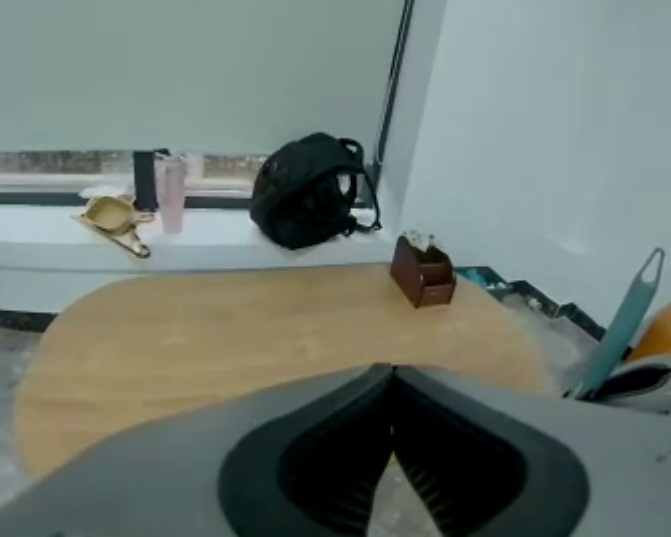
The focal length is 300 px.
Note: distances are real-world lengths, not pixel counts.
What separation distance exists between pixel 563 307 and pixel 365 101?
147.8 cm

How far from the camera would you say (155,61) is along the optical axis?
2.609ft

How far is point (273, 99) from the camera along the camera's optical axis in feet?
3.16

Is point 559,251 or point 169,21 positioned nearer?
point 169,21

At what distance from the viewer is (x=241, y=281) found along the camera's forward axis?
2.300 feet

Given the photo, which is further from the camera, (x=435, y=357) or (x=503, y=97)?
(x=503, y=97)

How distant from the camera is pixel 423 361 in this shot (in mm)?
547

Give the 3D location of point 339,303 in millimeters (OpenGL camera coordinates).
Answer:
(8, -78, -678)

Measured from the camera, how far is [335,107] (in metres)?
1.03

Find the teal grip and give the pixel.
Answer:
(623, 313)

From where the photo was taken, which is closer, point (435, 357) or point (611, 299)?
point (435, 357)

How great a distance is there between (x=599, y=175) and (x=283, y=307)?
62.75 inches

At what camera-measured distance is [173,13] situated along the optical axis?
2.382ft

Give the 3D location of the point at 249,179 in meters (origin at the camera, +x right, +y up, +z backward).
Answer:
(-0.388, 0.385, -1.302)

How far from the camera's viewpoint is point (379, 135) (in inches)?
44.82

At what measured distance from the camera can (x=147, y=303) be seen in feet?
1.93

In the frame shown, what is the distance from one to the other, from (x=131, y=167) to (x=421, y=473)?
4.631ft

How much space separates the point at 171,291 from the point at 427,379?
656mm
